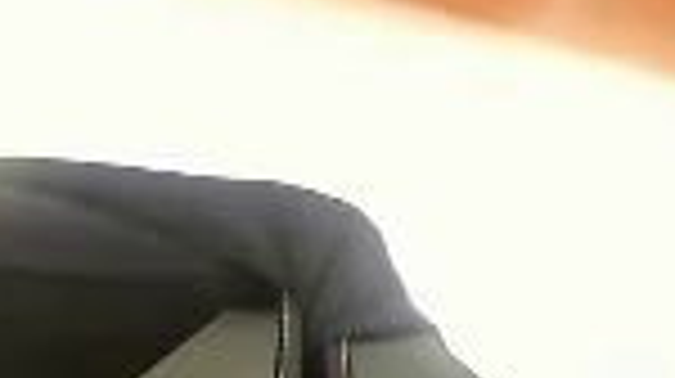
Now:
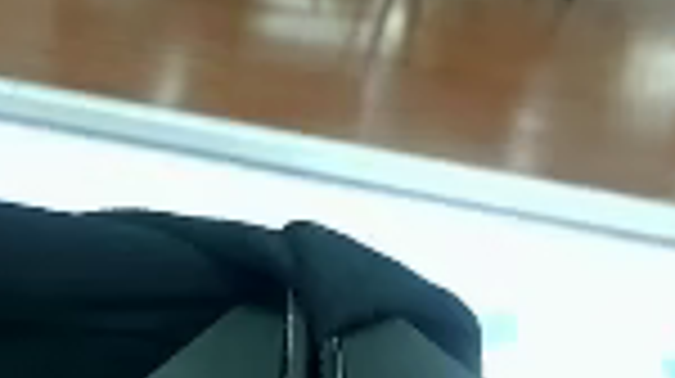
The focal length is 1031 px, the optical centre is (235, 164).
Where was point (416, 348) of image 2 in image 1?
on the gripper
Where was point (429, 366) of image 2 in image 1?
on the gripper
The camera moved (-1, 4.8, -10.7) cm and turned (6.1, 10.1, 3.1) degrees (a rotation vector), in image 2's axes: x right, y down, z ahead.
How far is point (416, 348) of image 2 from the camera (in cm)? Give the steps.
Match in image 1: it moves with the camera, so can't triangulate
Estimated depth ≈ 13.9 cm
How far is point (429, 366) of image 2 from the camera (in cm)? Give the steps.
Match in image 1: it moves with the camera, so can't triangulate
Estimated depth ≈ 13.2 cm
